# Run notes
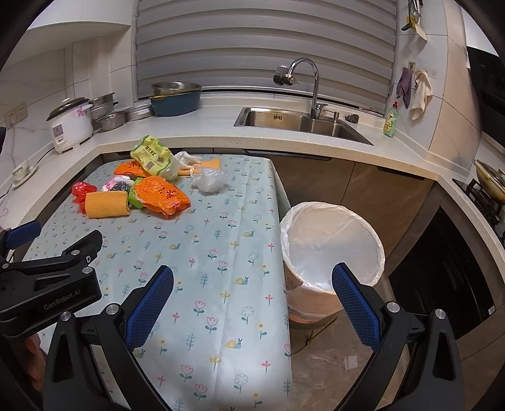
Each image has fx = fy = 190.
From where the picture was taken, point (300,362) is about 72cm away.
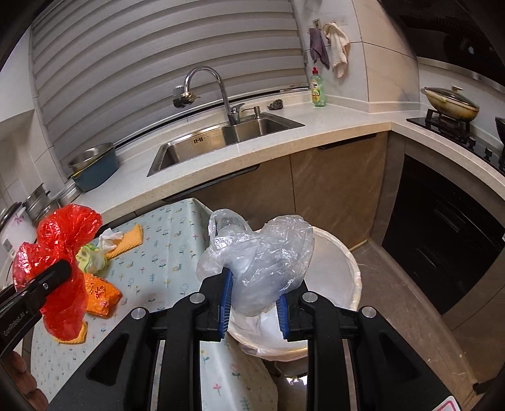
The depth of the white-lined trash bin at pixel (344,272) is 32cm.
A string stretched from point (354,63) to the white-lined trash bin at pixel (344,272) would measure 89cm.
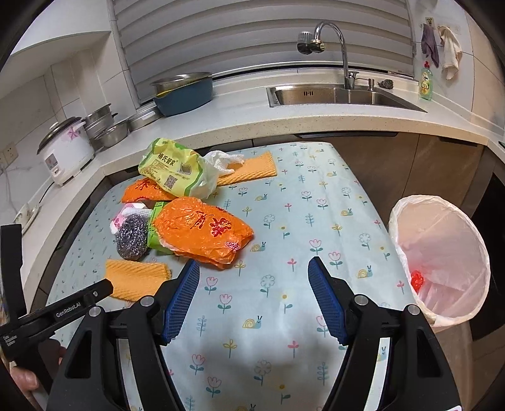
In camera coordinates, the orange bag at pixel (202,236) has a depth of 23cm.
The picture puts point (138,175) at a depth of 52cm.
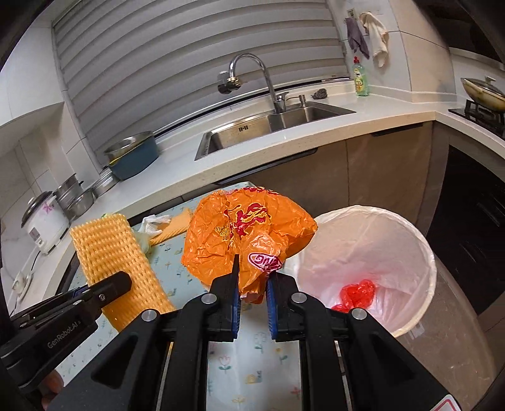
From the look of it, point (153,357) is 5cm from the camera.
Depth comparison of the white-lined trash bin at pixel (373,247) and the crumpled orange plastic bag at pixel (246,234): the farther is the white-lined trash bin.
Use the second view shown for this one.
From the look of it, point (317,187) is 68cm from the camera.
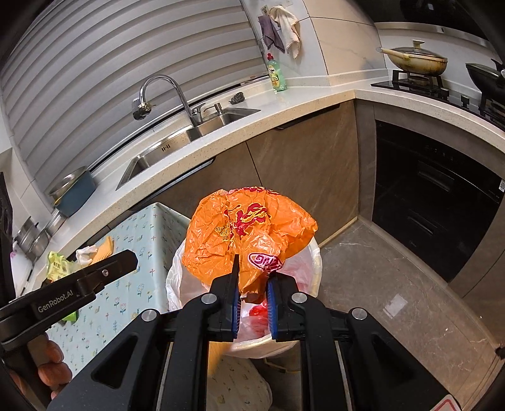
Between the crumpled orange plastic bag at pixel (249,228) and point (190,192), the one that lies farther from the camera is point (190,192).
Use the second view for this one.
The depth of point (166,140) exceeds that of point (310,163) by 30cm.
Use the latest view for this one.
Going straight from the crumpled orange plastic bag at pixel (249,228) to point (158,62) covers 112cm.
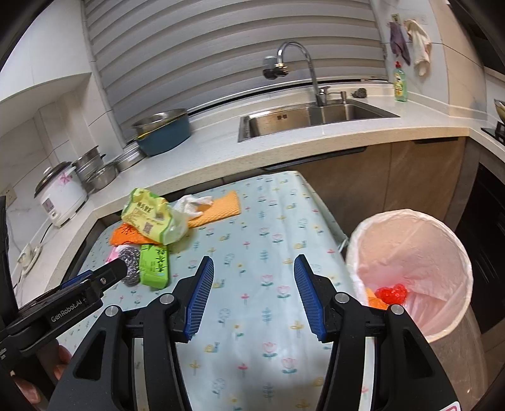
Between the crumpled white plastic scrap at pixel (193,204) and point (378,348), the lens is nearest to point (378,348).
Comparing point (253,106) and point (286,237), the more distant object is point (253,106).
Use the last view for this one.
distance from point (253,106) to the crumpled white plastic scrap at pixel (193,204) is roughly 71cm
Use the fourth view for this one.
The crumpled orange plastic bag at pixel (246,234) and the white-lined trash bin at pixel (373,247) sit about 36cm from each other.
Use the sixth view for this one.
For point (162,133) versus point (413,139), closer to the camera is point (413,139).
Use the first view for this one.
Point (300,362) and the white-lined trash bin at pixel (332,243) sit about 66cm from each other.
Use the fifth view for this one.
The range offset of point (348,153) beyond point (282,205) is 63cm.
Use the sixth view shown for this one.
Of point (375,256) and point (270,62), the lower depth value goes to point (375,256).
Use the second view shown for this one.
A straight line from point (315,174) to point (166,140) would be 77cm long.
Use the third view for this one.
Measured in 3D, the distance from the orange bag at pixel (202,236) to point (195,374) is 16cm.
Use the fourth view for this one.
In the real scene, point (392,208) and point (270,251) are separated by 86cm, point to point.
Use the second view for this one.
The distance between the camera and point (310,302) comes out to 7cm.
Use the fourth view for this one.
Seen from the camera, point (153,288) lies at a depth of 15cm.
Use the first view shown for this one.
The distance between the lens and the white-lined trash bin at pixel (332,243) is 51cm.
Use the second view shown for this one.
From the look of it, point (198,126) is 94cm from the camera.
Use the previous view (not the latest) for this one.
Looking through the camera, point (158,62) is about 72cm away.
